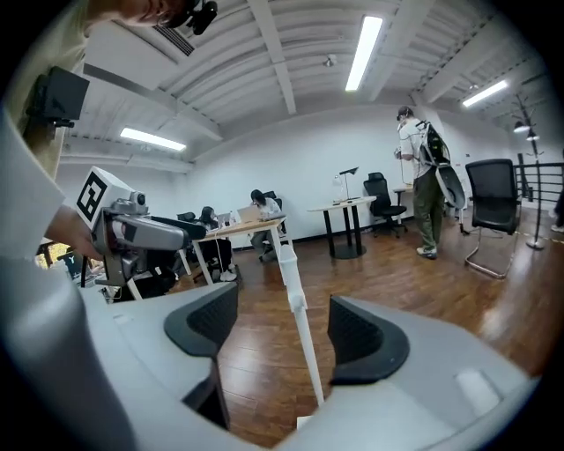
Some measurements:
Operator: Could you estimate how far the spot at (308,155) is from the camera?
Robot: 2355 millimeters
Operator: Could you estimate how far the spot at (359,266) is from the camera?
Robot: 1366 millimeters
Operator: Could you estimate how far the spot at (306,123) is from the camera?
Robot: 2234 millimeters
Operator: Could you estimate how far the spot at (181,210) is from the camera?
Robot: 3153 millimeters
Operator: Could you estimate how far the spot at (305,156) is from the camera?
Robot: 2369 millimeters
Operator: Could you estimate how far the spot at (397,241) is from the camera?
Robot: 1585 millimeters
